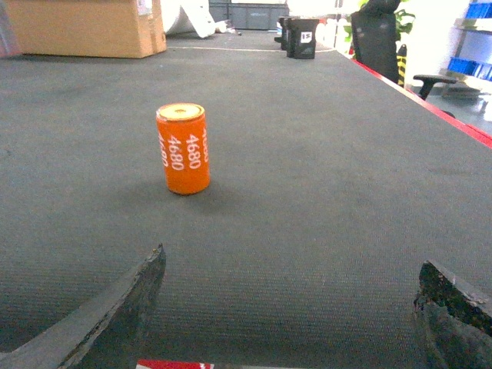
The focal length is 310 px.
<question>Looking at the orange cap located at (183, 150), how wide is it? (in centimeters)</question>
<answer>4.5 cm</answer>
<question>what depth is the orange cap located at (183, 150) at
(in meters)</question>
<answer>0.293 m</answer>
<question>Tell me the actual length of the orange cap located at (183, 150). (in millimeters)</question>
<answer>91 mm</answer>
